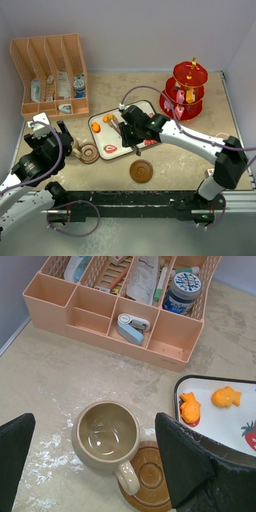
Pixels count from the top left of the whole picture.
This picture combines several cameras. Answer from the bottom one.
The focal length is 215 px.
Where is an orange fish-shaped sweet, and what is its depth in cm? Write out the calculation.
Location: (189, 407)
Edges: (179, 409), (200, 409)
Size in the image = 200 − 179 = 21 px
Physical size ≈ 3.7 cm
Distance from the camera = focal length × physical size ÷ size in the image = 215 × 3.7 ÷ 21 = 37.9 cm
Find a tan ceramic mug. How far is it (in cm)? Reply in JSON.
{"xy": [105, 435], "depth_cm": 36.1}
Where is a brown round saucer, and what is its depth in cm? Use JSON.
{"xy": [144, 481], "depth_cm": 34.0}
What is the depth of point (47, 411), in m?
0.383
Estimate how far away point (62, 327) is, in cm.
42.7
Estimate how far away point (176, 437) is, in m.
0.105
